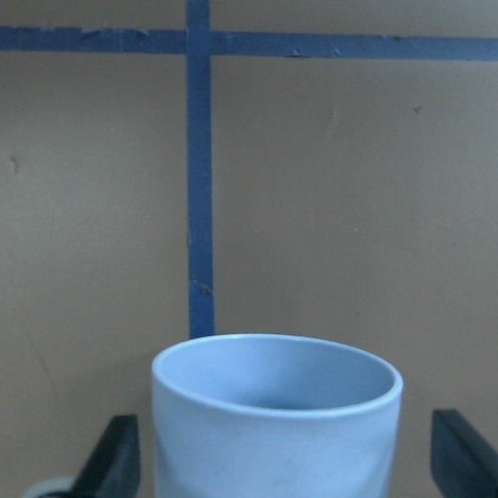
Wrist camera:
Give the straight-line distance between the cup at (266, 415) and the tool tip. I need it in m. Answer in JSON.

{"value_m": 0.037}

